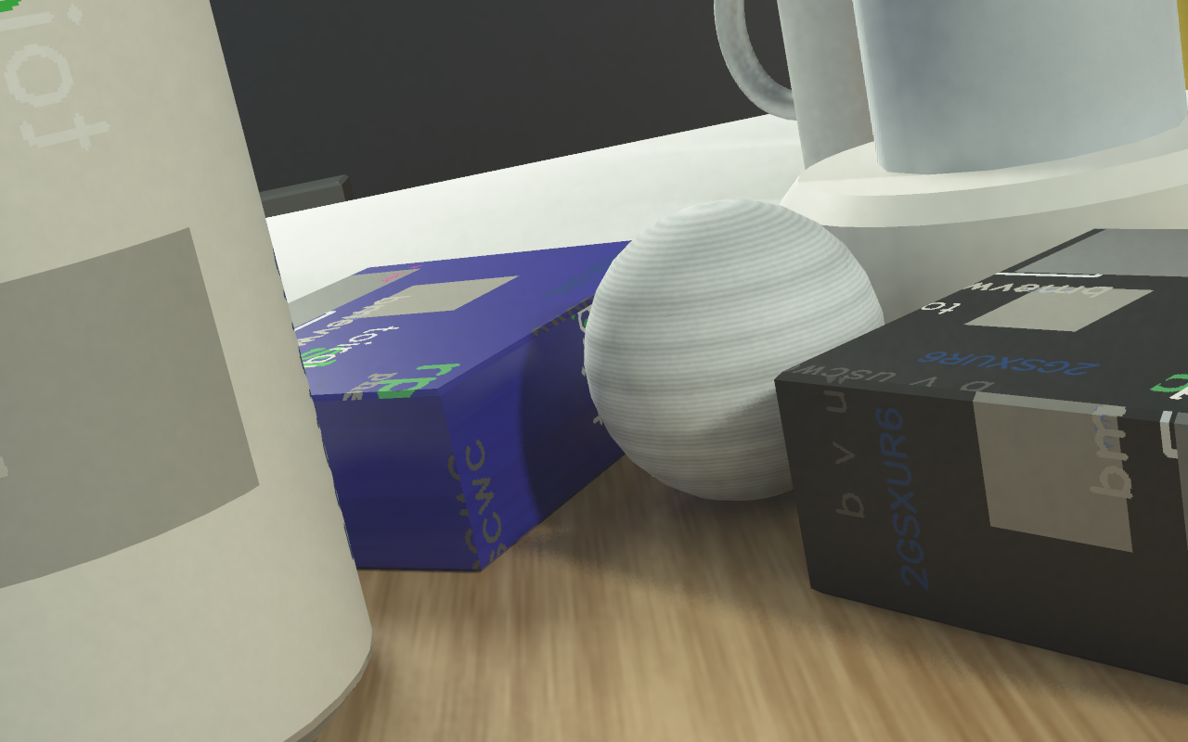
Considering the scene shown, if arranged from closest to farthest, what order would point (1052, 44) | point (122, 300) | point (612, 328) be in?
1. point (122, 300)
2. point (612, 328)
3. point (1052, 44)

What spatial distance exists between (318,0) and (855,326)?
4393 mm

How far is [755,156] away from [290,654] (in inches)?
16.63

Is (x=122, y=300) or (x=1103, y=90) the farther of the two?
(x=1103, y=90)

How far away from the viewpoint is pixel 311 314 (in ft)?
0.91

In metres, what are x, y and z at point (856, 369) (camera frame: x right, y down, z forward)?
(0.030, 0.000, 0.171)

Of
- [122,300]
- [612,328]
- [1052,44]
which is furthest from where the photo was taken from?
[1052,44]

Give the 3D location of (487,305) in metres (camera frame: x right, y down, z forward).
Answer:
(-0.018, -0.011, 0.253)

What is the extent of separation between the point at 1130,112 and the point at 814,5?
206mm

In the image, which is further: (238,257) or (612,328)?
(612,328)

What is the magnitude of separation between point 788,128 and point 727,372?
44.0cm

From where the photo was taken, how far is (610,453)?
244 millimetres

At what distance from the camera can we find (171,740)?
0.504ft

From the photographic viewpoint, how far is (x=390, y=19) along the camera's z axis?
14.002 feet

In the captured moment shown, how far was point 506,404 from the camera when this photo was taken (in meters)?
0.22

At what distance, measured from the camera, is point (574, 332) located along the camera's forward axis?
236 millimetres

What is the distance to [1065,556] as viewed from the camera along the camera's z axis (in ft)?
0.50

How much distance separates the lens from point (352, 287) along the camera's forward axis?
0.974 feet

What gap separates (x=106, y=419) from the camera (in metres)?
0.15

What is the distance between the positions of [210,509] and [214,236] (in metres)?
0.03

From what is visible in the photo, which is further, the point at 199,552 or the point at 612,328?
the point at 612,328

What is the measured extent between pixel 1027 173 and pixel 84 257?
14.2 centimetres

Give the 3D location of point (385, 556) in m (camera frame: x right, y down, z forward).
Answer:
(-0.030, 0.027, 0.219)
